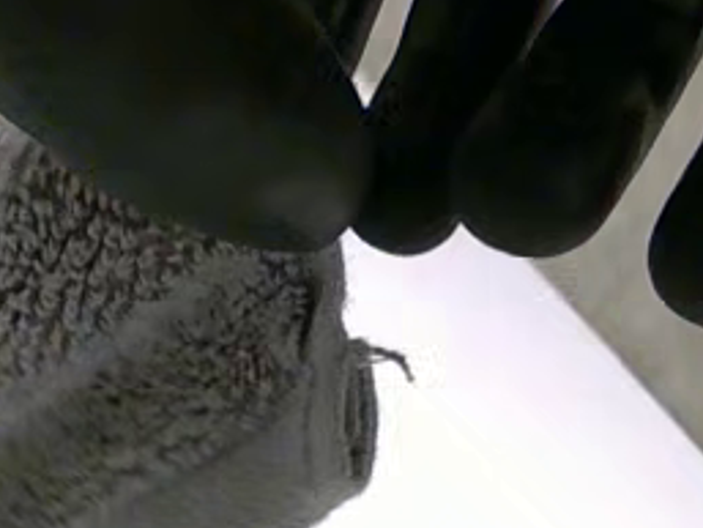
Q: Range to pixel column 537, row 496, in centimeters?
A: 53.0 cm
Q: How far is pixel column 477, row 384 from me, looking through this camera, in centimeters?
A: 58.6 cm
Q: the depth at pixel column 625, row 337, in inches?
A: 27.9 in
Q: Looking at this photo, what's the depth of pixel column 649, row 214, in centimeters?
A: 69.9 cm
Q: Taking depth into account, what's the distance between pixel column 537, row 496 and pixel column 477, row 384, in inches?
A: 3.1 in
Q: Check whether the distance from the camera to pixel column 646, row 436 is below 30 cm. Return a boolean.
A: false
